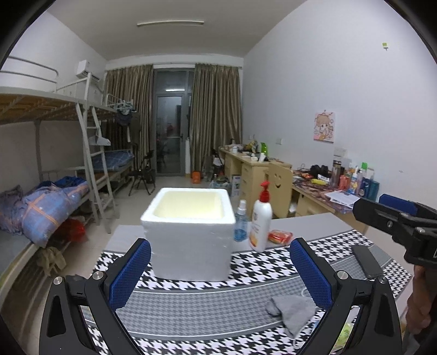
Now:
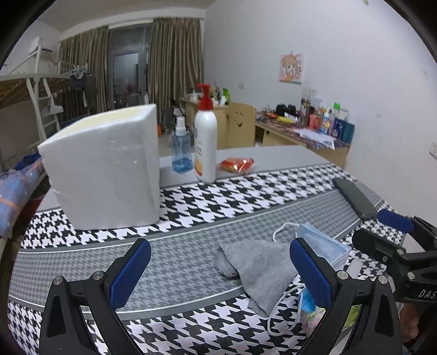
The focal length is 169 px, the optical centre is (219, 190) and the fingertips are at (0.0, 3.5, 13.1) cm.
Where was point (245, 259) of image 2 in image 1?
[286, 305]
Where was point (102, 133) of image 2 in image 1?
[207, 227]
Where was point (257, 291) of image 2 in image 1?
[290, 322]
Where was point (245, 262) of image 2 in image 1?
[286, 307]
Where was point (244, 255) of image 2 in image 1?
[285, 303]
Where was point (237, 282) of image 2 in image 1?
[278, 318]
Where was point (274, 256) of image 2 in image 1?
[302, 304]
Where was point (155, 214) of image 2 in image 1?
[226, 275]
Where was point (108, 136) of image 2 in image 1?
[211, 229]
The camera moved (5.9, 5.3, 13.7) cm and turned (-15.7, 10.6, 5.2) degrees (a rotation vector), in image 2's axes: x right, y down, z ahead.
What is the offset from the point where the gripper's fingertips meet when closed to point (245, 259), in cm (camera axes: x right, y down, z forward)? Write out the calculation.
Same point in image 1: (286, 305)
Lens distortion: too large to triangulate
Estimated depth ≈ 16.1 cm
Right of the camera ≈ 2.6 cm
Down from the camera ≈ 7.1 cm
From the fingertips = (right, down, depth) - fingertips = (2.6, 7.1, 16.1) - (0.0, 3.5, 13.1) = (2.6, 3.6, 3.0) cm
Between the fingers? no
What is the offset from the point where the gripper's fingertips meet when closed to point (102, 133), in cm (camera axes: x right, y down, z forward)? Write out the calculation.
Same point in image 1: (207, 227)
Lens distortion: too large to triangulate
Estimated depth ≈ 14.8 cm
Right of the camera ≈ -13.3 cm
Down from the camera ≈ -6.4 cm
From the fingertips = (right, down, depth) - fingertips = (-13.3, -6.4, 14.8) - (0.0, 3.5, 13.1) = (-13.3, -9.9, 1.7) cm
Between the fingers? no
